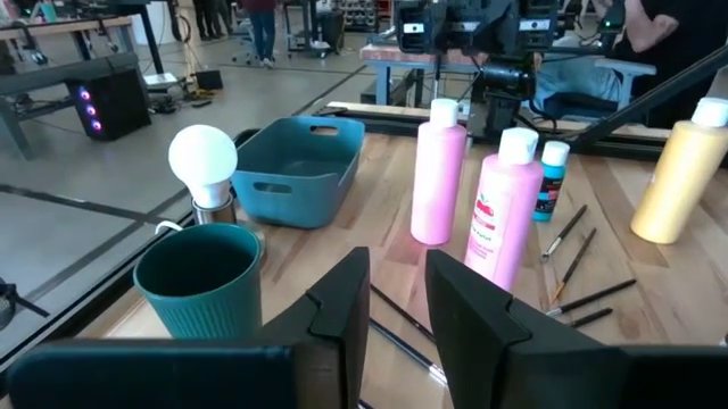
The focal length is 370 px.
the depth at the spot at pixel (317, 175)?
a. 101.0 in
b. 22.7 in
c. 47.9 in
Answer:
b
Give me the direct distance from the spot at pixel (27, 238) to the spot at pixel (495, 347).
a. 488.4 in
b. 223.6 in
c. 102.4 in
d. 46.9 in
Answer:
c
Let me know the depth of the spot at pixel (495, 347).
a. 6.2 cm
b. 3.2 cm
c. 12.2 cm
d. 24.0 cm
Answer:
a
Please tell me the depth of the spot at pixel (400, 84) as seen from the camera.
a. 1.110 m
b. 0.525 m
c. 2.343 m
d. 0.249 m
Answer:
c
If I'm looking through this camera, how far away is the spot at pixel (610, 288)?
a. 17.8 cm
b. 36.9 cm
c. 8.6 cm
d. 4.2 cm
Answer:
b
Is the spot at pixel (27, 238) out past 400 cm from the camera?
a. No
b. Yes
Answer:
a
